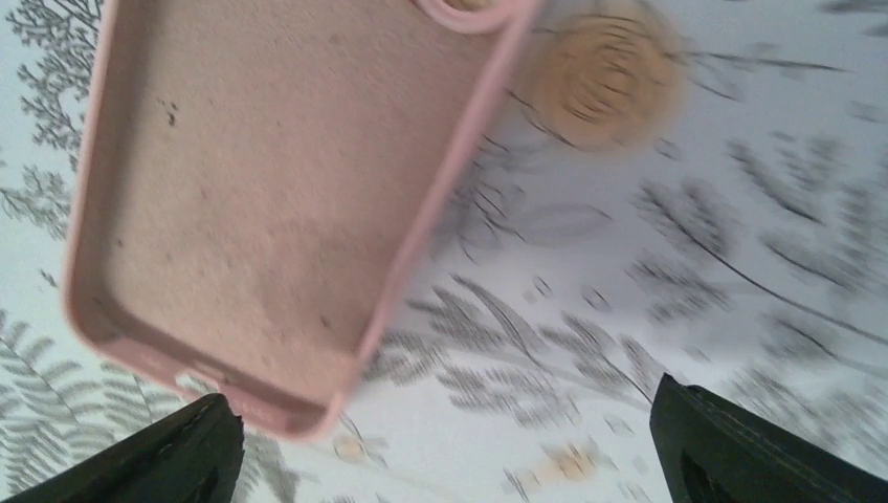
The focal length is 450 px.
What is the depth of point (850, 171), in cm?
9.8
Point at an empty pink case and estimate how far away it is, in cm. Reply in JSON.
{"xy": [262, 200], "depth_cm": 11.1}
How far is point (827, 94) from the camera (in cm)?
9.3
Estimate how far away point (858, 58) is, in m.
0.091
